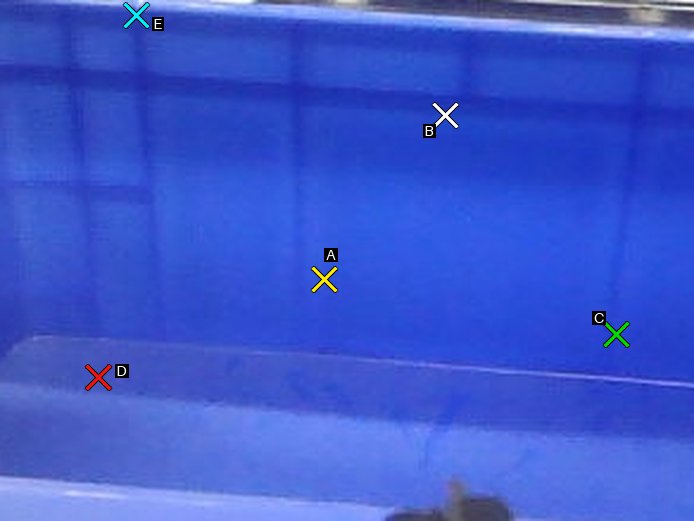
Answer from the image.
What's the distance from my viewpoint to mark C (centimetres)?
50.8
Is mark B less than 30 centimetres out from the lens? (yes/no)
no
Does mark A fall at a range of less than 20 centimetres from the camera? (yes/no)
no
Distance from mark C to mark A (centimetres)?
13.1
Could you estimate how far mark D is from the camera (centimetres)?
52.0
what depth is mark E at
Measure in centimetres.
47.8
